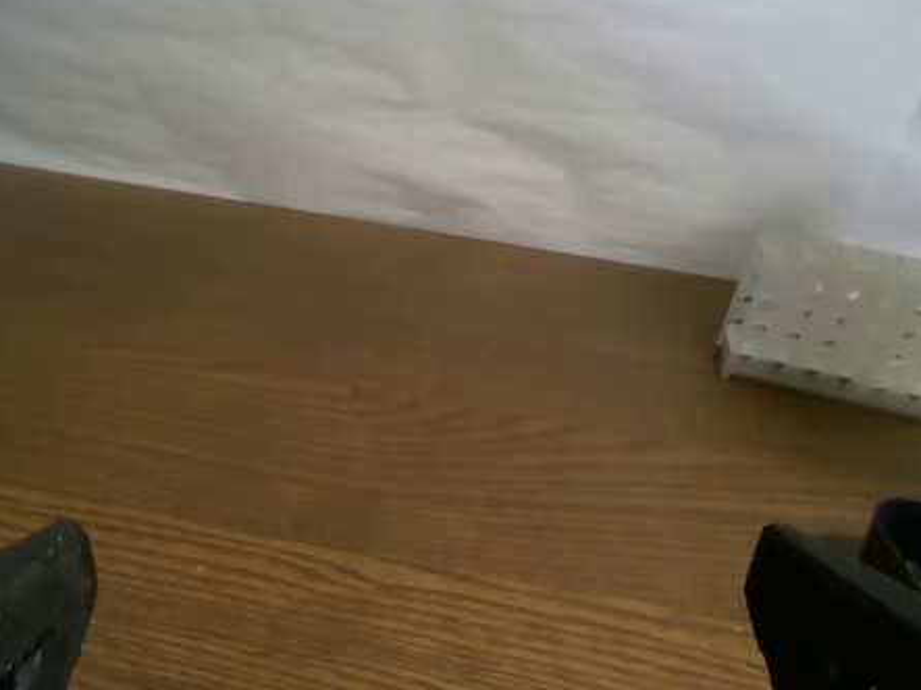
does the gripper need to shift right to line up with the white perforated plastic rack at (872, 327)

Yep.

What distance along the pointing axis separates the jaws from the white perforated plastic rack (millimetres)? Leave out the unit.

320

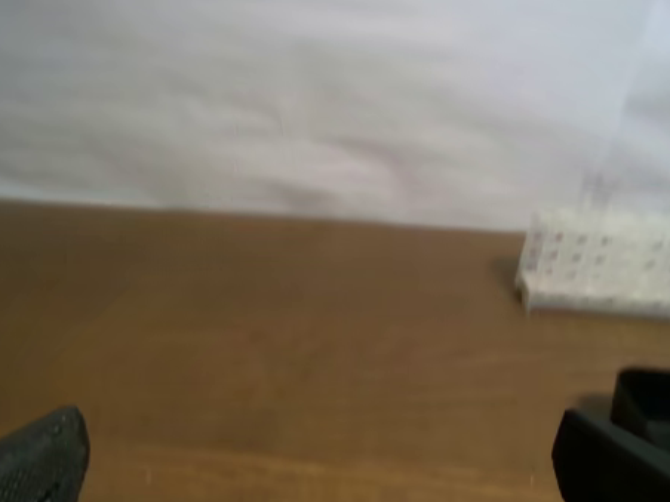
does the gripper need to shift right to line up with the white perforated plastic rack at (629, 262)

Yep.

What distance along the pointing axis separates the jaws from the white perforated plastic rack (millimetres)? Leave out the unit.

331

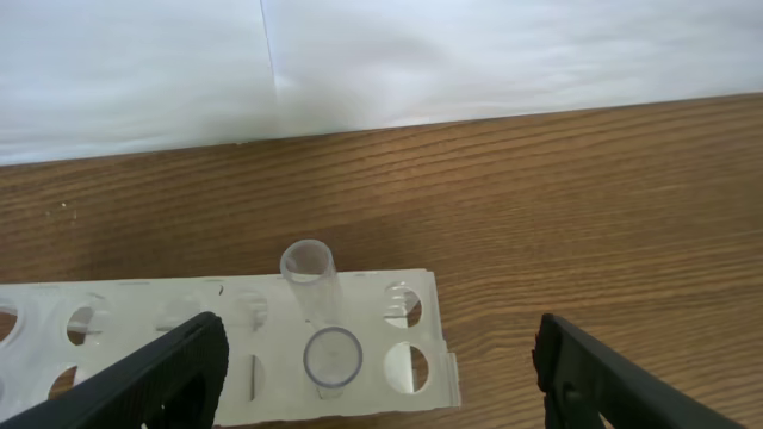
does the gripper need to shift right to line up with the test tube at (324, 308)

Nope.

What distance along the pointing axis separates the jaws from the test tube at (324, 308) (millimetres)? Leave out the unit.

43

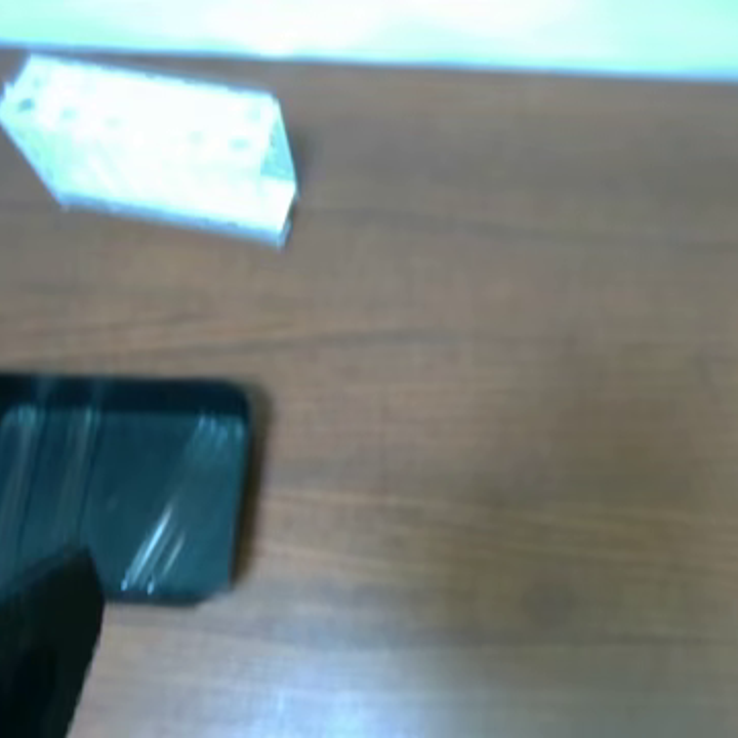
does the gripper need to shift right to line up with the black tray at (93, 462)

Nope.

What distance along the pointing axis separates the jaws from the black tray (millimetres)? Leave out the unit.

235

